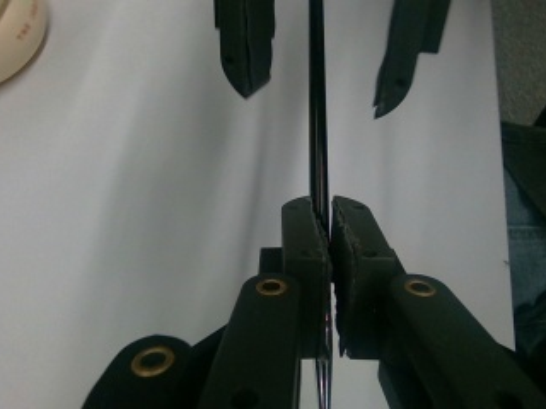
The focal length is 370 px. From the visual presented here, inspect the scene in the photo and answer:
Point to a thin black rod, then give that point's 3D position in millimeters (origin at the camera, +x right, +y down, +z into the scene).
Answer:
(318, 103), at (13, -29, 105)

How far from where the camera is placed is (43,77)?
249 millimetres

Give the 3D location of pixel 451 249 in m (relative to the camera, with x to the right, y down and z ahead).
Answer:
(0.095, 0.024, 0.193)

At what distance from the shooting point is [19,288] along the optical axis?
0.678ft

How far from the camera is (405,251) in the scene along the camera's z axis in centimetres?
19.5

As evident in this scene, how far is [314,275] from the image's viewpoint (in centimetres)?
7.6

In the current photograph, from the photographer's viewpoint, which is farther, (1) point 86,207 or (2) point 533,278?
(2) point 533,278

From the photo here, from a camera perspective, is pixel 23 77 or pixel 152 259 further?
pixel 23 77

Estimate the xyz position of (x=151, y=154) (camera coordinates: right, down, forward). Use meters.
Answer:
(-0.073, -0.030, 0.225)

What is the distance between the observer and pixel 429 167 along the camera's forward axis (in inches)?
8.21

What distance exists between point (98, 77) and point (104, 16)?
5.1 cm

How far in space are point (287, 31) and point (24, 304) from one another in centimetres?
22.5

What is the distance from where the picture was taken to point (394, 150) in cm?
21.3

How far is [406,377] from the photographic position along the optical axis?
6.5 centimetres

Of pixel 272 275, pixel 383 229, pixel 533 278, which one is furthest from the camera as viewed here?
pixel 533 278

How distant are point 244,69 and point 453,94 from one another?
0.158m

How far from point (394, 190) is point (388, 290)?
0.145 meters

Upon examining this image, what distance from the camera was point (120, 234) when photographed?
0.211m
